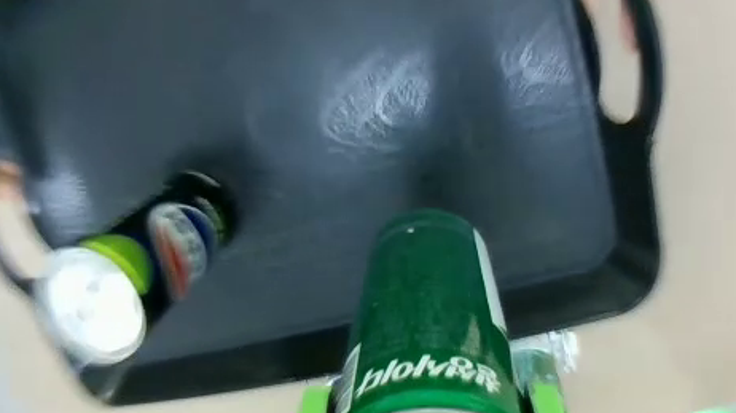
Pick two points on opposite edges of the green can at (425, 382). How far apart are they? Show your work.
True size ~ 4.2 cm
Edges: (337, 402), (511, 364)
Size in pixels = sqrt((511 - 337)**2 + (402 - 364)**2) = 178 px
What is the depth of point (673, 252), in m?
0.496
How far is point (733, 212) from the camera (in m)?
0.479
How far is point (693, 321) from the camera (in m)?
0.519
